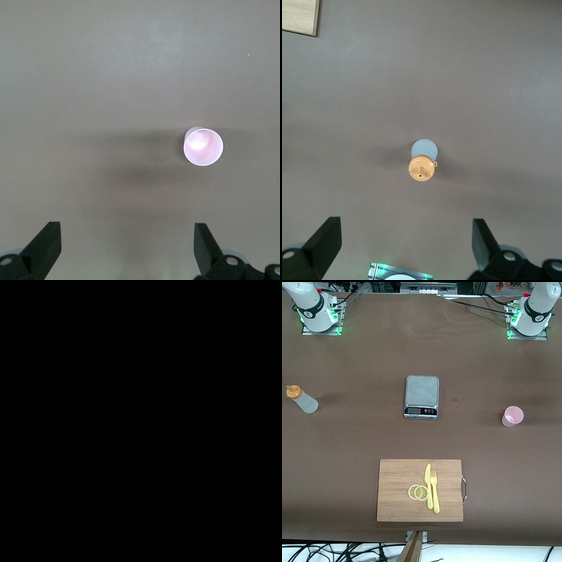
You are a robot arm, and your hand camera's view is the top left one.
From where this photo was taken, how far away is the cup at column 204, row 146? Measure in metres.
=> 0.522 metres
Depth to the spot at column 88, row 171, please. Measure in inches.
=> 22.1 inches
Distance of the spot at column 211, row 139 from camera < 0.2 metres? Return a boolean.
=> false
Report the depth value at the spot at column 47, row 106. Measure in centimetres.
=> 53.2 centimetres
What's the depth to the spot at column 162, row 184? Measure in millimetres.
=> 555 millimetres
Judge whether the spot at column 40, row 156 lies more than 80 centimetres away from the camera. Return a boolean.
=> false
